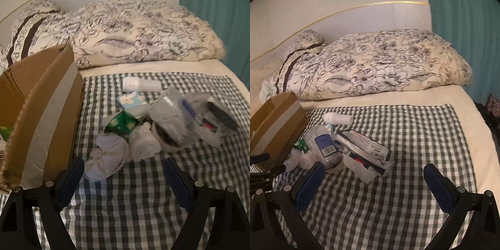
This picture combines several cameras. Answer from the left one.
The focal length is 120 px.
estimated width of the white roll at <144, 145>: 45 mm
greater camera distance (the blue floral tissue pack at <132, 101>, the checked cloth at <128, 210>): The blue floral tissue pack
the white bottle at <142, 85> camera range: 290 mm
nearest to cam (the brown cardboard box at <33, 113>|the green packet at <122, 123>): The brown cardboard box
